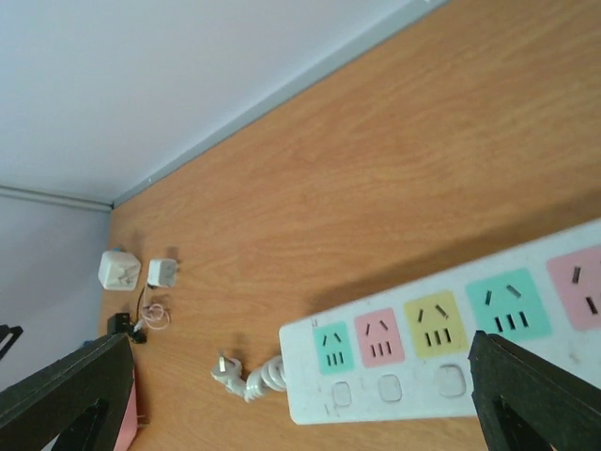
With respect to the gripper, is the loose plug at x=225, y=368 located on the left or on the right? Tell me briefly.

Should be left.

Measured only along the gripper's pointing direction, how far away from the fingertips is the loose plug at x=225, y=368 in centimetres? Tell me briefly.

Approximately 20.8cm.

